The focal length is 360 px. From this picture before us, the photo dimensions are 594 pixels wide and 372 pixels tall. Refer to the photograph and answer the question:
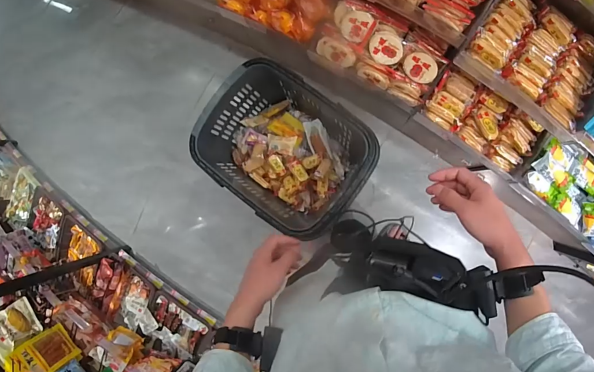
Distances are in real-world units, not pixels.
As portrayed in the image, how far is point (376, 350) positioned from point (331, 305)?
12.6 centimetres

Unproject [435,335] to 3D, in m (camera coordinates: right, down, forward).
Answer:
(0.153, 0.167, 0.352)

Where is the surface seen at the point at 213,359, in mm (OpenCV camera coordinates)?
(-120, 227, 428)

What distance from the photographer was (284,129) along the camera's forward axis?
1.228 m

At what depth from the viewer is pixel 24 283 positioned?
104.0cm

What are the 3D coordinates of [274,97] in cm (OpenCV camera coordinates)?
(-8.9, -32.7, 128.8)

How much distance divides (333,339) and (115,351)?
0.983 meters

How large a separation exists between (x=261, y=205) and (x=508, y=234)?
0.775m

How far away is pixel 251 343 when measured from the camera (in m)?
0.484

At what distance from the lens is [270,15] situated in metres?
0.794

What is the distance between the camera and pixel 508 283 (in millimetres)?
382

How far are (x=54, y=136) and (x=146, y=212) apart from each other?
2.572 ft

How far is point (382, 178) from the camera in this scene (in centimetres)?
141.3

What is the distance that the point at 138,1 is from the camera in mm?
1493

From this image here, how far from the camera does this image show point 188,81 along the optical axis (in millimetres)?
1509

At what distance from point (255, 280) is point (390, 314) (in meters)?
0.227

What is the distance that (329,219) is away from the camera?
99.2cm
